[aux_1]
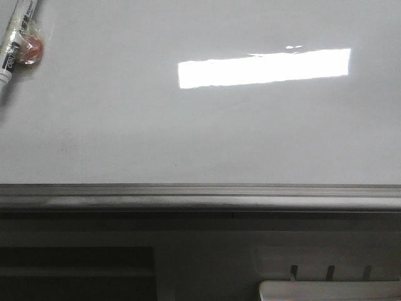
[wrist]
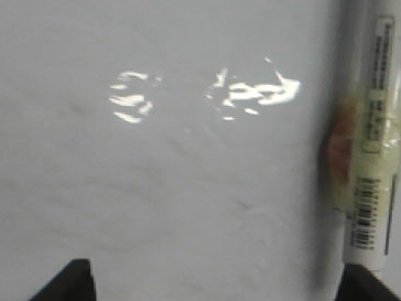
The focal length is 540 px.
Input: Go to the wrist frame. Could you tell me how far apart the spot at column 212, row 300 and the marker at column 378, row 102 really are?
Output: 0.092 m
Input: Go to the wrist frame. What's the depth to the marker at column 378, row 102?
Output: 0.173 m
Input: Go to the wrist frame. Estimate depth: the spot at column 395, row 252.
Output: 0.216 m
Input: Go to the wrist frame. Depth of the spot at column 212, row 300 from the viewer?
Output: 0.200 m
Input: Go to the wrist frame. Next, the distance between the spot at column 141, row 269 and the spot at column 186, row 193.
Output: 0.031 m
